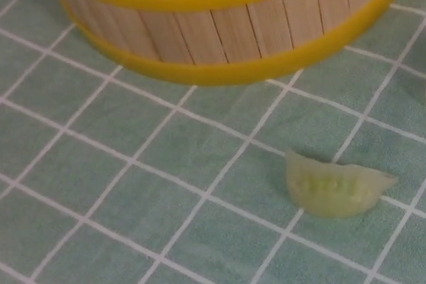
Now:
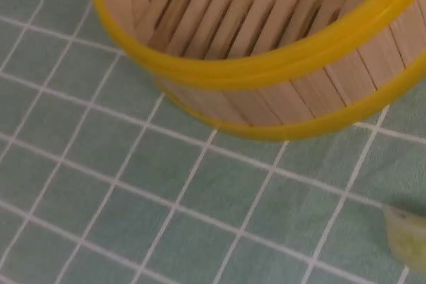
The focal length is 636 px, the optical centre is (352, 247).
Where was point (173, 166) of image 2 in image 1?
[71, 91]
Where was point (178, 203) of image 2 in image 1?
[68, 127]
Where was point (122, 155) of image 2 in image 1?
[16, 75]
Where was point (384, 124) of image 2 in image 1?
[295, 85]
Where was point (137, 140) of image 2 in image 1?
[34, 64]
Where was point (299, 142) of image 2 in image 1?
[210, 87]
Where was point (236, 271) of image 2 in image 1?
[122, 196]
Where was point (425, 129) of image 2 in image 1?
[335, 93]
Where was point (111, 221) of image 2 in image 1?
out of view
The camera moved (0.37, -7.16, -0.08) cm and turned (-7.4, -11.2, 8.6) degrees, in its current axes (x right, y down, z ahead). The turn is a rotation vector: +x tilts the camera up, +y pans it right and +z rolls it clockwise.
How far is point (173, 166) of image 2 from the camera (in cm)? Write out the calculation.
In image 1: (71, 91)
Lens distortion: small
Corrected for the turn = (71, 91) rotated by (7.4, 11.2, -8.6) degrees = (177, 49)
Disparity in y = 49 - 166 = -117 px
Pixels from centre = 49 - 247 = -198 px
Depth = (focal length · move down - pixels from centre · move ahead) / disparity = (636 · (-7.16) - (-198) · (-0.08)) / (-117) = (-4553.76 - 15.84) / (-117) = -4569.6 / (-117) = 39.1 cm
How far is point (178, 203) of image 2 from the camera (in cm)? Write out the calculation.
In image 1: (68, 127)
Lens distortion: small
Corrected for the turn = (68, 127) rotated by (7.4, 11.2, -8.6) degrees = (181, 84)
Disparity in y = 84 - 203 = -119 px
Pixels from centre = 84 - 247 = -163 px
Depth = (focal length · move down - pixels from centre · move ahead) / disparity = (636 · (-7.16) - (-163) · (-0.08)) / (-119) = (-4553.76 - 13.04) / (-119) = -4566.8 / (-119) = 38.4 cm
